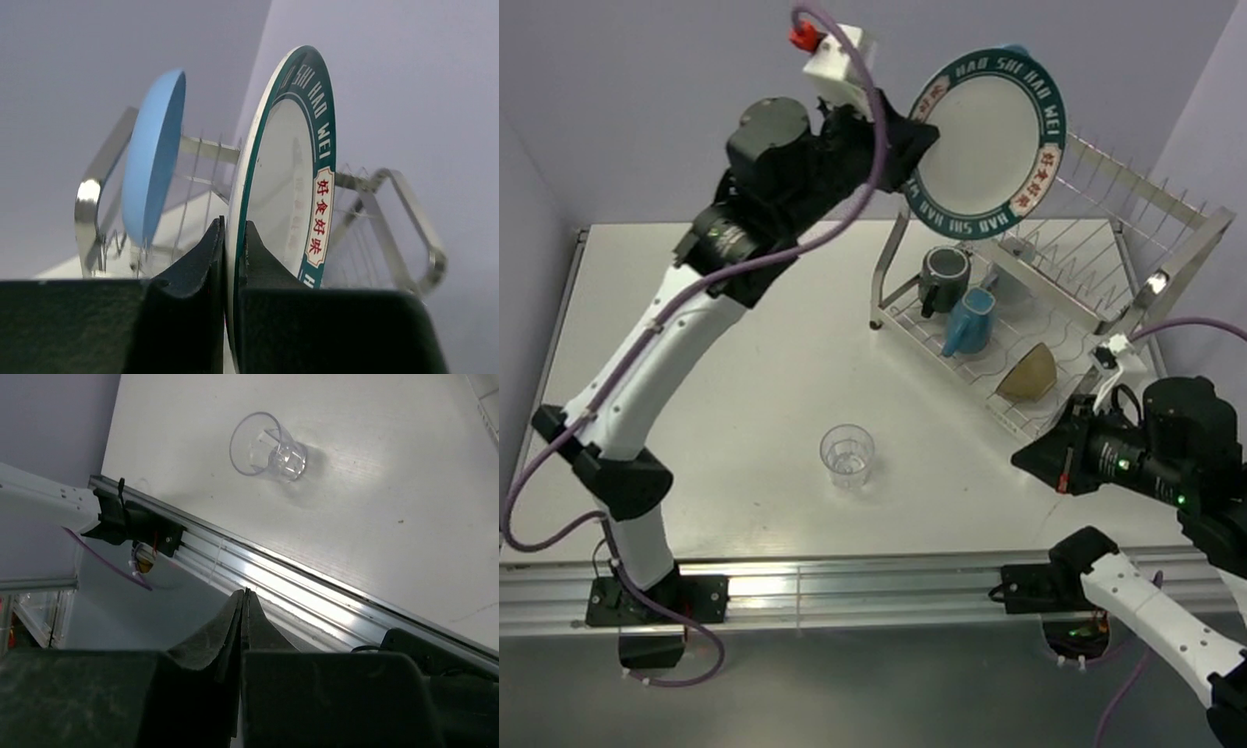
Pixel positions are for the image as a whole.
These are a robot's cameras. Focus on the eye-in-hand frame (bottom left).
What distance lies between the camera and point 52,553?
2.625 ft

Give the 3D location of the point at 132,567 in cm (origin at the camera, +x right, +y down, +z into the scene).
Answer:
(-28.0, 1.9, 69.2)

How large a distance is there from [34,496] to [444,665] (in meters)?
0.56

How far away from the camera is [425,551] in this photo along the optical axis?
0.37 m

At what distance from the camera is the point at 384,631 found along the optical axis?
0.39 meters

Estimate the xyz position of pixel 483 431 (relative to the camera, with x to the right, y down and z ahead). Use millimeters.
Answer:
(251, -141, 334)

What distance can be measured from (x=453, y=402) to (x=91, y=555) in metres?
0.82

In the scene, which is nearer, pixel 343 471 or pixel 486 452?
pixel 486 452

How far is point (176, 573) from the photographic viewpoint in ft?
2.02

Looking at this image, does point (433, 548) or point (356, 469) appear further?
point (356, 469)

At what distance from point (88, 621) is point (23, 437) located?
46.4cm

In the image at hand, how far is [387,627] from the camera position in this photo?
390 mm

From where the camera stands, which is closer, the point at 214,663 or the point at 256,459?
the point at 214,663

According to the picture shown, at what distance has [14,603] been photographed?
1116 mm

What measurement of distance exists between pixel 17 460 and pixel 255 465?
1.856ft

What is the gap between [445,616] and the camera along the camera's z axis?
0.35m

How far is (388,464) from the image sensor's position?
1.280 feet
